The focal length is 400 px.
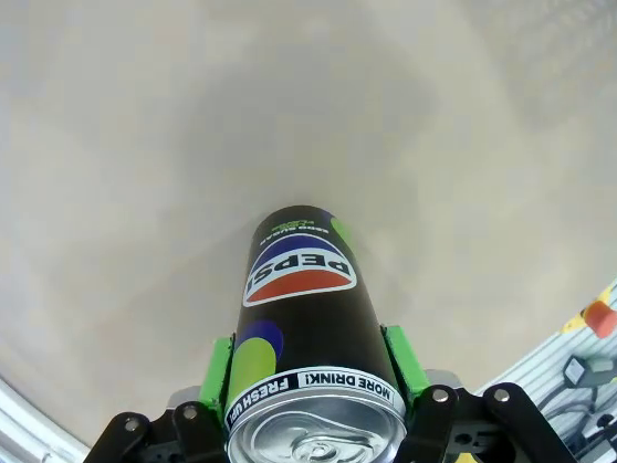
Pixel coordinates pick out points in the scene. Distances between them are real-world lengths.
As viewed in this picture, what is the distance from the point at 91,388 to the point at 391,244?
24.8 centimetres

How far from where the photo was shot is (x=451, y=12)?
19.0cm

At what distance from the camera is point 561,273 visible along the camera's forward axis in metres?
0.273

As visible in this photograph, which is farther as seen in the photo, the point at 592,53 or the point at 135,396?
the point at 135,396

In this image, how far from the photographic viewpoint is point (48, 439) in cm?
27.3

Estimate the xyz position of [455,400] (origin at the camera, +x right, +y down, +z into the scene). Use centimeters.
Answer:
(3.9, 4.5, 9.5)

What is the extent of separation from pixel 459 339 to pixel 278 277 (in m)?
0.197

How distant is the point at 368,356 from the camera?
10.9 cm

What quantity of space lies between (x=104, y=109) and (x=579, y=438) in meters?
0.979

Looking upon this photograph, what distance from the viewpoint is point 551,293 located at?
10.99 inches

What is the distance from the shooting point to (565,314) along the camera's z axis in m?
0.293

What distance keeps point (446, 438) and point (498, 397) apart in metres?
0.023

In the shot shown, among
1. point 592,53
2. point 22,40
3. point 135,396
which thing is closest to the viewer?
point 22,40

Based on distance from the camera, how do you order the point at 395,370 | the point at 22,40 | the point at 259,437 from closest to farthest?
the point at 259,437, the point at 395,370, the point at 22,40

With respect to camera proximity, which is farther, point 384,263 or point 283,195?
point 384,263

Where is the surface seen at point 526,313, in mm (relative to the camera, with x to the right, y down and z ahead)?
(175, 64, 283)

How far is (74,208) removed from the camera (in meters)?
0.208

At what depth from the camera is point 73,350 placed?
247 mm

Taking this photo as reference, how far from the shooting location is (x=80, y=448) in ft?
0.929

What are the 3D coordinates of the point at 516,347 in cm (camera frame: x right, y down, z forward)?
(17.7, 9.7, 29.8)

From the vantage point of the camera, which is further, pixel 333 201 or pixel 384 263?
pixel 384 263

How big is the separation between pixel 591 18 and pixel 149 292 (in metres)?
0.347

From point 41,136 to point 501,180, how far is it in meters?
0.280
